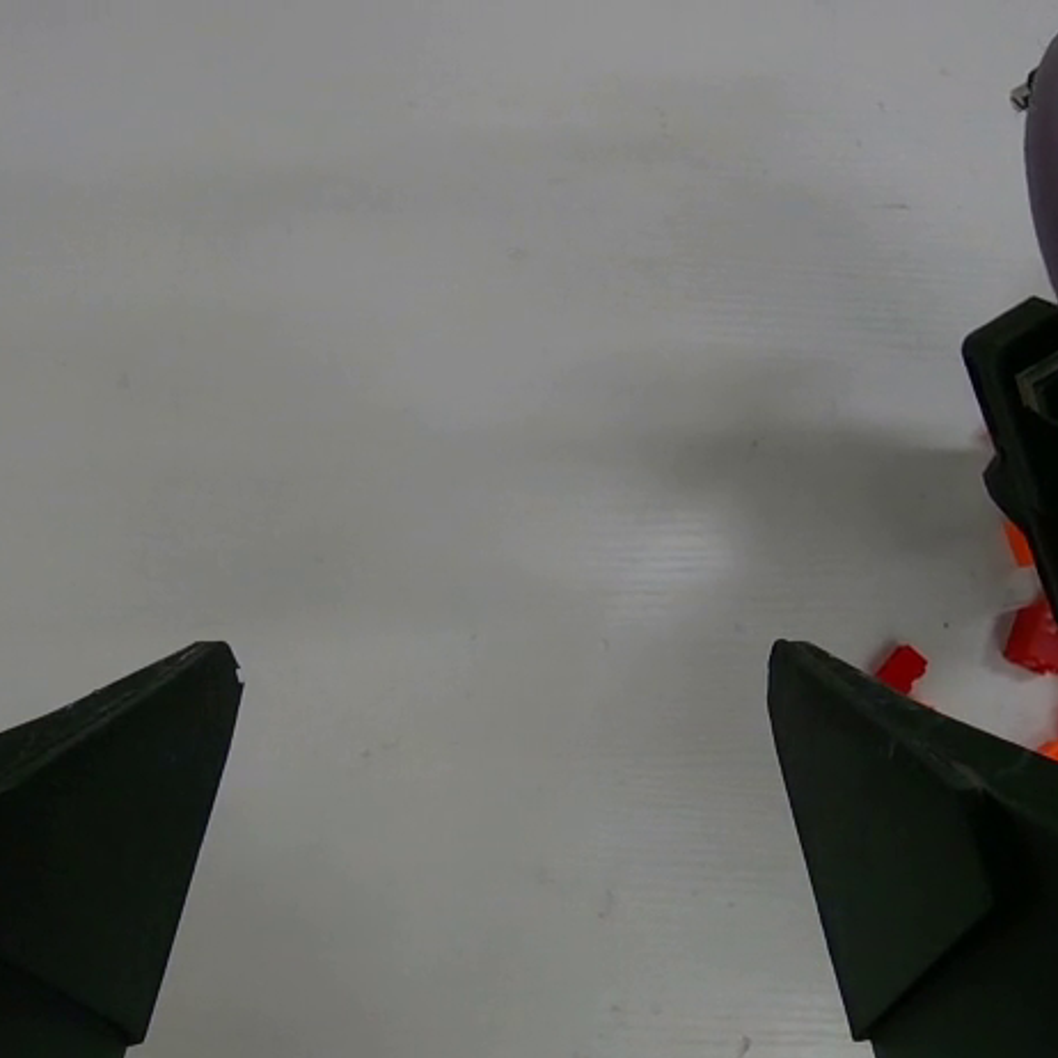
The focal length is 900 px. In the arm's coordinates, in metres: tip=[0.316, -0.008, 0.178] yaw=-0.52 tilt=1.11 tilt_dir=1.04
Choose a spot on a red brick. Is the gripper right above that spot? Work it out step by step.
Red brick: pixel (901, 667)
Going straight down, the gripper lands at: (506, 714)
Error right in the picture ≈ 0.139 m
Error up in the picture ≈ 0.015 m
Picture right, in the arm's axes = (cos(yaw), sin(yaw)) = (cos(-0.52), sin(-0.52)) = (0.868, -0.497)
Picture up, in the arm's axes = (-sin(yaw), cos(yaw)) = (0.497, 0.868)
Move = error right × picture right + error up × picture up = 0.139 × (0.868, -0.497) + 0.015 × (0.497, 0.868) = (0.128, -0.056) m
Goal = tip + move = (0.316, -0.008) + (0.128, -0.056) = (0.444, -0.064) m
Length of the move = √(0.128² + (-0.056)²) = 0.140 m
Lined up (within 0.02 m)? 0.140 ≥ 0.02, so no
